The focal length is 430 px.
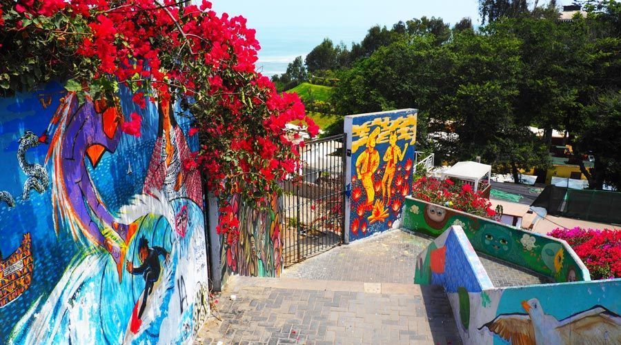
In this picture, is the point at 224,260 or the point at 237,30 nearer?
the point at 237,30

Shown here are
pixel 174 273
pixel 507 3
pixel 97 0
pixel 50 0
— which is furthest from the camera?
pixel 507 3

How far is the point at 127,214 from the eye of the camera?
11.6 ft

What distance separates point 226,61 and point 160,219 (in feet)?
5.54

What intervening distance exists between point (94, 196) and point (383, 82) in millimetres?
24441

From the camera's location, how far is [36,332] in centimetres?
247

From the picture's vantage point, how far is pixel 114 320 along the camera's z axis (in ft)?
11.0

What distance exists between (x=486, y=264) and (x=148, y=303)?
26.5 feet

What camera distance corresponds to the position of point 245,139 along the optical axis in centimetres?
472

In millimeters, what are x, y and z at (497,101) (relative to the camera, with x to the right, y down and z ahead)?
(9866, -3775, 22703)

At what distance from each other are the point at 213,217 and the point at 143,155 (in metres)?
2.09

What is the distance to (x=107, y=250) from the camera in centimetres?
324

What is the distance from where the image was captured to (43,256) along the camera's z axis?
8.44 feet

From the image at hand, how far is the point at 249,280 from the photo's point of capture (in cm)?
677

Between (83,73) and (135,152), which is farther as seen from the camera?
(135,152)

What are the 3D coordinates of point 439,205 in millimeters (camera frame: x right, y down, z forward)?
(3518, 915, 11742)

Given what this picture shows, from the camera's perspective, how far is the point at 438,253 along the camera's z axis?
7383mm

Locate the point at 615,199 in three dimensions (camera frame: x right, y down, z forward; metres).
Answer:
(11.16, 1.00, 15.70)

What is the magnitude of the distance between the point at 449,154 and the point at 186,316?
73.6ft

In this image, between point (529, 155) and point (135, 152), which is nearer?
point (135, 152)

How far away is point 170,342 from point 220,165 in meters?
1.93

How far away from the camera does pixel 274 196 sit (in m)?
8.34

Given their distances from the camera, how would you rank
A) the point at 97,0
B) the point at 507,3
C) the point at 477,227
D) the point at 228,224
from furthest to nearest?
the point at 507,3 > the point at 477,227 > the point at 228,224 > the point at 97,0
